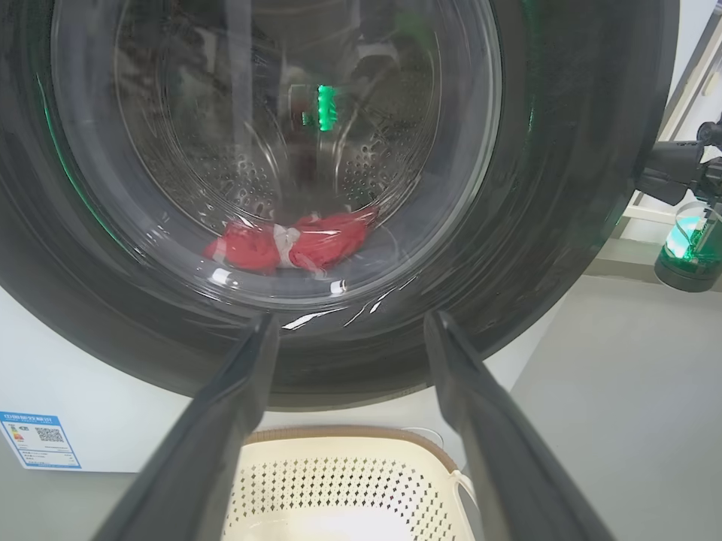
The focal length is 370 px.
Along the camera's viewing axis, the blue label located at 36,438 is 39.4 centimetres out.
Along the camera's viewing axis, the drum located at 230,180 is 35.0 centimetres out.
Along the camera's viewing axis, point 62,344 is 33.3 centimetres out.
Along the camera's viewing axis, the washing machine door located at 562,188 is 26.5 centimetres out.
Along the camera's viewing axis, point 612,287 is 130.8 centimetres out.
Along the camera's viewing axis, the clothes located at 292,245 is 37.9 centimetres out.
